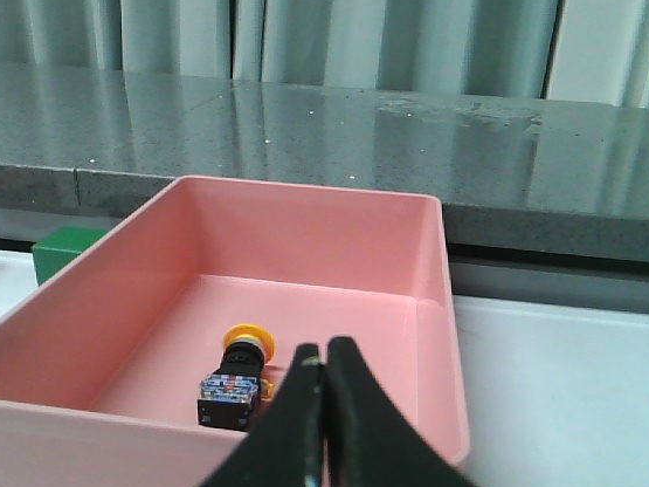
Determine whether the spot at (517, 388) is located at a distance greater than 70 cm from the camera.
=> no
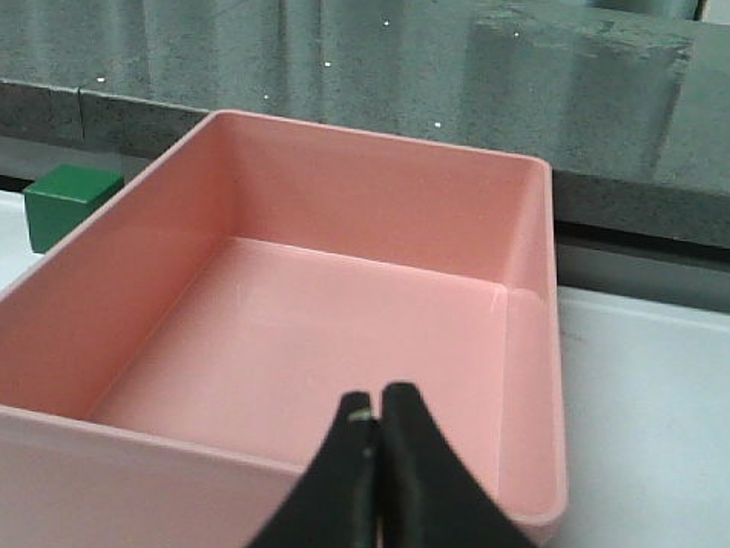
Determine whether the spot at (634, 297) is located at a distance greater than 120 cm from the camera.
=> no
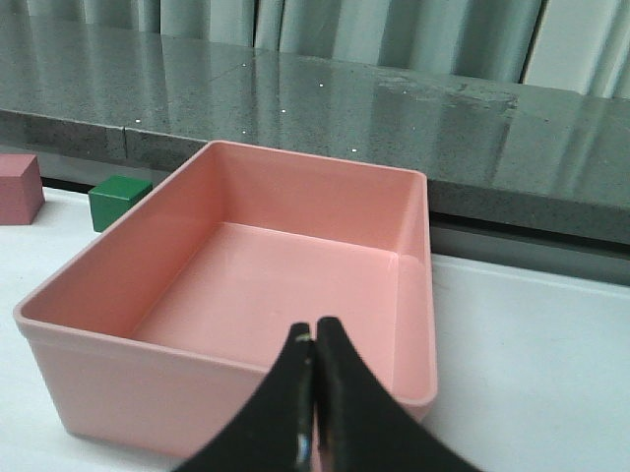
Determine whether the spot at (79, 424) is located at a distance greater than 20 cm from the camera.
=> yes
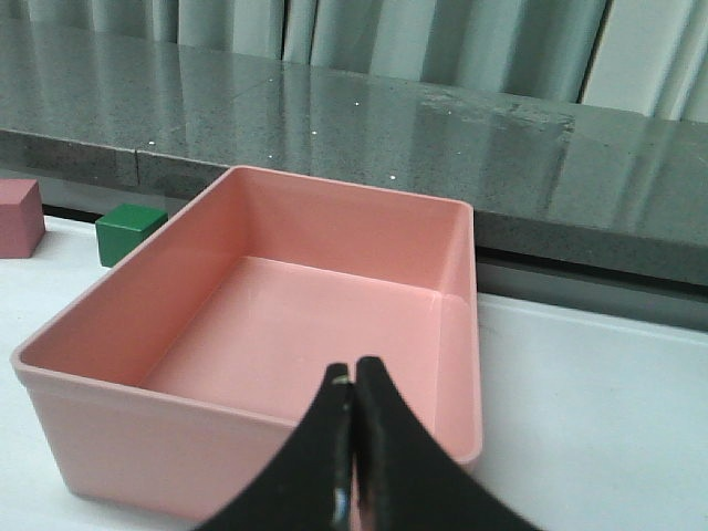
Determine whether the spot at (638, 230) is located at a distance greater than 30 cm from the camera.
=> yes
